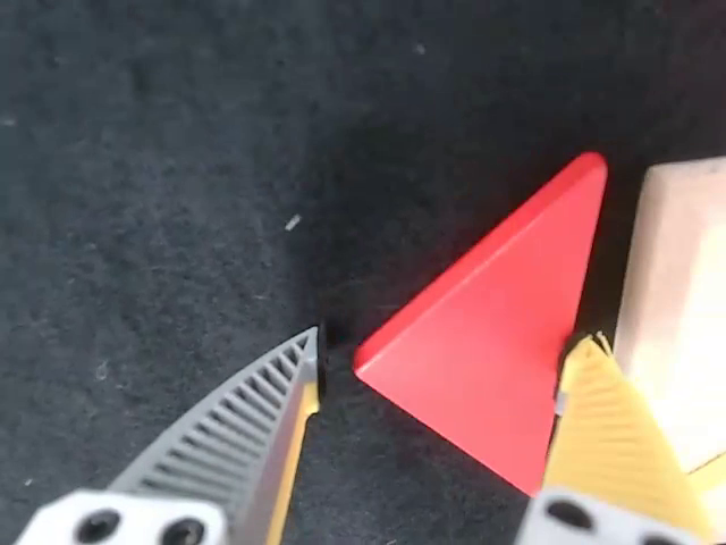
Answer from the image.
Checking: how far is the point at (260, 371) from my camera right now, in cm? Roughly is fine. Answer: Maybe 11 centimetres.
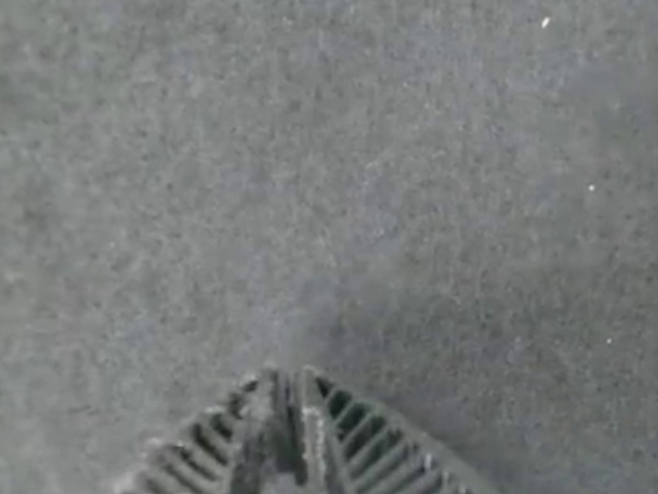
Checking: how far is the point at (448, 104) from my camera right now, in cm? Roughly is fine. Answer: Maybe 13 centimetres.
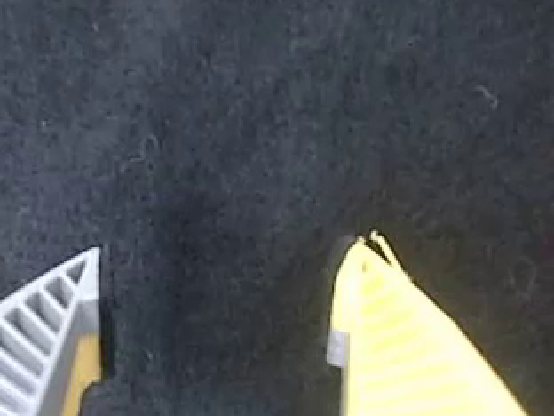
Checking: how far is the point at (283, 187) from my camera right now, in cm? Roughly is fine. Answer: Maybe 14 centimetres.
